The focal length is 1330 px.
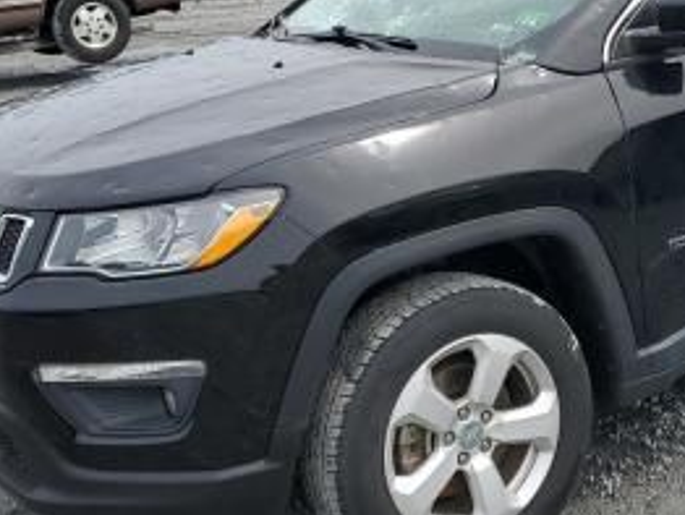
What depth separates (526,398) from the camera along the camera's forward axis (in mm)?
3209

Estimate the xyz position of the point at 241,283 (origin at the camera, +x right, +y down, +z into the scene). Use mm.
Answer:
(-207, 55, 2859)

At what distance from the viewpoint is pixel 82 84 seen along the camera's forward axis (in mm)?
3901

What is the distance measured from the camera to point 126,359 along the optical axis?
2.89 meters

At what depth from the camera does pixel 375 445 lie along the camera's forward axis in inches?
118

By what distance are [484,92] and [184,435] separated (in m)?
1.05

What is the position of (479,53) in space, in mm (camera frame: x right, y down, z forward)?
(351, -523, 3397)

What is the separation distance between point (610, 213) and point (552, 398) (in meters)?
0.48

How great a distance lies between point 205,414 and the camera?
9.56 ft

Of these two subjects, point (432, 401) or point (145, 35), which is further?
point (145, 35)

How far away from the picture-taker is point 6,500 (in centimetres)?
394

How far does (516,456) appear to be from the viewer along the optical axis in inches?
128

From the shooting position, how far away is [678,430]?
3.98 m

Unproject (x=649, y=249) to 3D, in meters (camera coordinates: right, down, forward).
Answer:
(0.78, -0.02, 3.31)

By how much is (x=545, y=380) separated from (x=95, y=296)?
1.06 m

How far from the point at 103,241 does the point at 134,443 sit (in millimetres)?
438

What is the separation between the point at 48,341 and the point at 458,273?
0.93 metres

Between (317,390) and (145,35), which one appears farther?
(145,35)

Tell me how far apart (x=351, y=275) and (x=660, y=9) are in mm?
1024

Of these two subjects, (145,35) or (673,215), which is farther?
(145,35)

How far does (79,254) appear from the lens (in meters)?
2.92
